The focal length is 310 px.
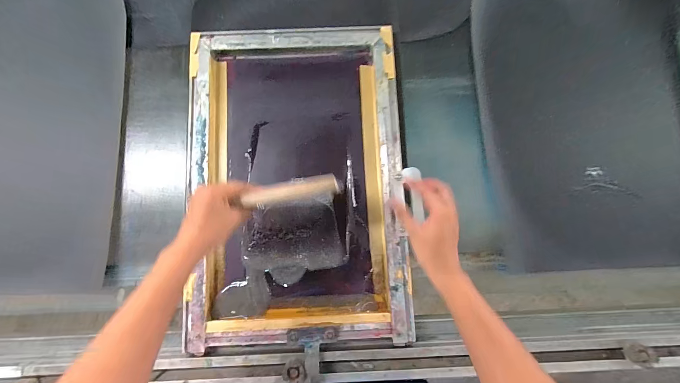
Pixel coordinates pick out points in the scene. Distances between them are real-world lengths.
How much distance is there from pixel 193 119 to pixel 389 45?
40.1cm

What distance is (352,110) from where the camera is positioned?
61.3 centimetres

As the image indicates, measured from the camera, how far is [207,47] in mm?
592

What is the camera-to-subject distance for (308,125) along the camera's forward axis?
616 millimetres

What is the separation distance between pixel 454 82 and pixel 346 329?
1.909ft

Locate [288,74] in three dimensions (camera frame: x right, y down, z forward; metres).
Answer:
(-0.101, -0.231, 0.607)

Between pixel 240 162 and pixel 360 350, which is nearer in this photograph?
pixel 360 350

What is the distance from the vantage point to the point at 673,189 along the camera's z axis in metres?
0.625

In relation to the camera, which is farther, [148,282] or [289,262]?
[289,262]

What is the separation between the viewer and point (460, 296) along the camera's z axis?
395mm

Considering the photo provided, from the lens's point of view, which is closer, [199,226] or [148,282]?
[148,282]

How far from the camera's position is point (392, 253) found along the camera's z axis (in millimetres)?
548

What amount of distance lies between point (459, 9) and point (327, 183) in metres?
0.486

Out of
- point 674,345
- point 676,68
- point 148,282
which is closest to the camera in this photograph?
point 148,282

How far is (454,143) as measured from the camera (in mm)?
743

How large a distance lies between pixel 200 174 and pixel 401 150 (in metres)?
0.375

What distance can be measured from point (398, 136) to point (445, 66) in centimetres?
26.5

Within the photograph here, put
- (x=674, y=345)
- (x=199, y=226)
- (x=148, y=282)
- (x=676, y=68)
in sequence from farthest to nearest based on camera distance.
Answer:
1. (x=676, y=68)
2. (x=674, y=345)
3. (x=199, y=226)
4. (x=148, y=282)

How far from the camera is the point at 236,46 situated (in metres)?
0.589

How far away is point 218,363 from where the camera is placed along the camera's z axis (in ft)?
1.700

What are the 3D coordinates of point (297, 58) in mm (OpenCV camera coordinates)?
(-83, -261, 602)

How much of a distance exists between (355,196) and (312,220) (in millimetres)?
92

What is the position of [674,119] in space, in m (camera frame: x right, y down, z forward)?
(0.662, -0.142, 0.606)
